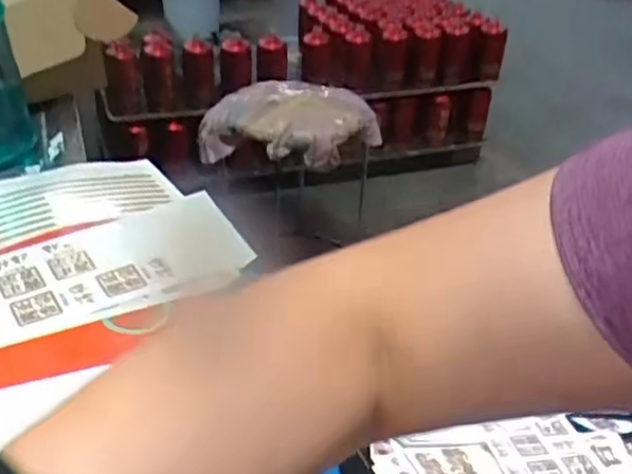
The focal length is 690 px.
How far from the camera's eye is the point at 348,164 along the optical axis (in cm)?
224.0

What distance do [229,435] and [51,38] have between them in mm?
709

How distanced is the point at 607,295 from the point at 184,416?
140mm

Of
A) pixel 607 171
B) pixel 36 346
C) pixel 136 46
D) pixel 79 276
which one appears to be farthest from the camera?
pixel 136 46

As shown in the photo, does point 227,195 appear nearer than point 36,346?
No

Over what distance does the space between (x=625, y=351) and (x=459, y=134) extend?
243.4cm

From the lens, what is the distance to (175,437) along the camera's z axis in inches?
9.04

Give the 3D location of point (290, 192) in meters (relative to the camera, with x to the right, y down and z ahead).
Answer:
(-0.082, -0.144, 2.224)

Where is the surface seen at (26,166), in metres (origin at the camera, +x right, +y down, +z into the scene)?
(-0.298, -0.073, 0.705)

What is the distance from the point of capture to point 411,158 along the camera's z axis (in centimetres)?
243.9

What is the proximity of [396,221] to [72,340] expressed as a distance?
2.548 m

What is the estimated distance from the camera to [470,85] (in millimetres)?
2455

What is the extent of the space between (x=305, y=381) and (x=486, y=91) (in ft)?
7.905

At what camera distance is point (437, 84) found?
2.436 m

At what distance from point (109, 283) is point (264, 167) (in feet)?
4.757

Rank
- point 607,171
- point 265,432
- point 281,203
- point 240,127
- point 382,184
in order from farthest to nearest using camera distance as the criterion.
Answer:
point 382,184
point 281,203
point 240,127
point 265,432
point 607,171

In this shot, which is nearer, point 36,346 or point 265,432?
point 265,432

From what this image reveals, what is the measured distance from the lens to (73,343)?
474 millimetres

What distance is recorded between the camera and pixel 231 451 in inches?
9.19

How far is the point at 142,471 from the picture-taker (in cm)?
22.3

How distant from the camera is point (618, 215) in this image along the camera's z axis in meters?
0.206

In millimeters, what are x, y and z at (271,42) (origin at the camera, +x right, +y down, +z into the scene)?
(-115, -500, 1783)

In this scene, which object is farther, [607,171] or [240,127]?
[240,127]
